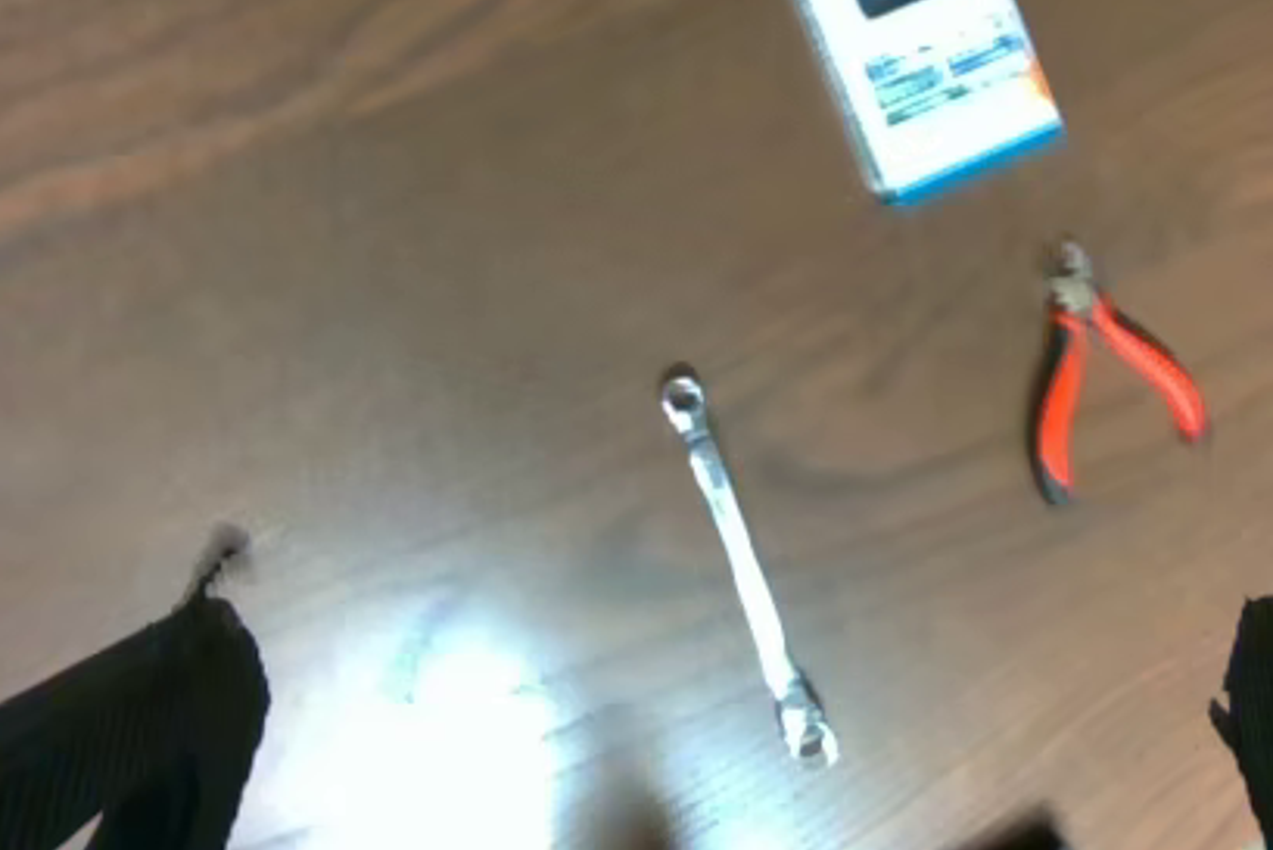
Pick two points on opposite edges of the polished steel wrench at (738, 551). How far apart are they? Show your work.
Actual span ≈ 17.7 cm
Edge pixels: (670, 372), (821, 768)
Apparent span = √((821 − 670)² + (768 − 372)²) = 424 px
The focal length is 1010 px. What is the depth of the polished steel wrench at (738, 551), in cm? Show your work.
Depth = focal length × actual span / apparent span = 1010 × 17.7 / 424 = 42.2 cm
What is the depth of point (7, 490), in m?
0.358
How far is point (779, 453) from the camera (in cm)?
40.9
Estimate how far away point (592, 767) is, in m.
0.401
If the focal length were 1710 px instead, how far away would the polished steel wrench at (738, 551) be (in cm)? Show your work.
Depth = focal length × actual span / apparent span = 1710 × 17.7 / 424 = 71.4 cm
